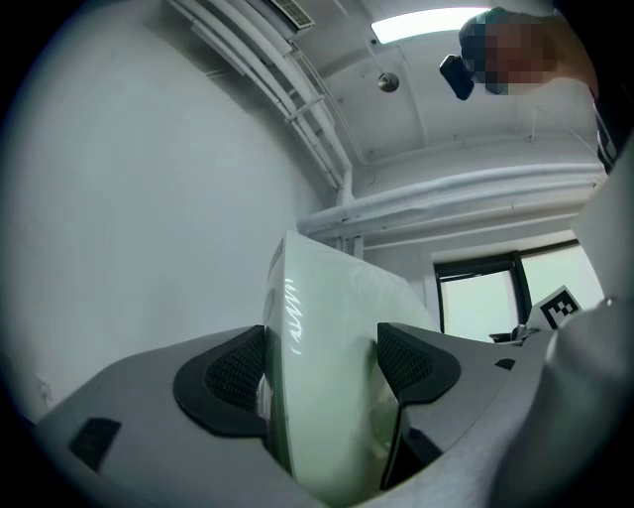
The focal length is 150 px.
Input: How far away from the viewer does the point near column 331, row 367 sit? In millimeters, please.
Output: 75
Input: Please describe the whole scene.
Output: A wide-angle camera looks out over a grey gripper with a smooth, pale green object between its jaws. Behind it is a plain room with white walls, pipes running along the ceiling, a bright ceiling light and a dark-framed window. A person with a blurred face is at the upper right, and a black-and-white square marker can be seen near the window.
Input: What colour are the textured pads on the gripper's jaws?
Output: The textured pads are black.
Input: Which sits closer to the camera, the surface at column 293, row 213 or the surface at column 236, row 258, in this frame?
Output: surface at column 236, row 258
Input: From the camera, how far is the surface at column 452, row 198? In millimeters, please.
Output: 846
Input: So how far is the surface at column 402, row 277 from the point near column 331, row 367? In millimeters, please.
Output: 1294
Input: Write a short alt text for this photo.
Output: A fisheye view from a gripper holding a pale, glossy object between its two jaws in a room with pipes along the ceiling.
